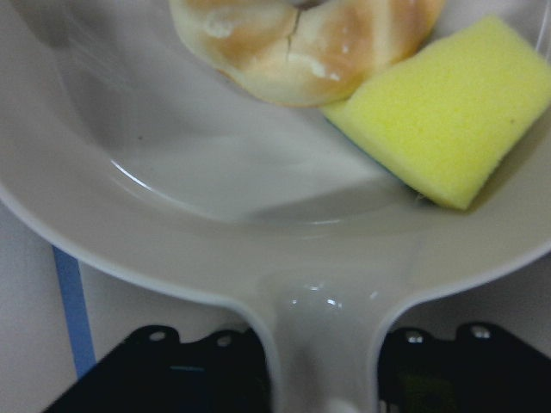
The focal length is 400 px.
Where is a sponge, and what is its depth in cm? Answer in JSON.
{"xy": [442, 115], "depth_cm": 14.0}
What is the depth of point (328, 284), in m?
0.145
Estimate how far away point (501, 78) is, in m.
0.141
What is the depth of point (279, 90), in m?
0.144
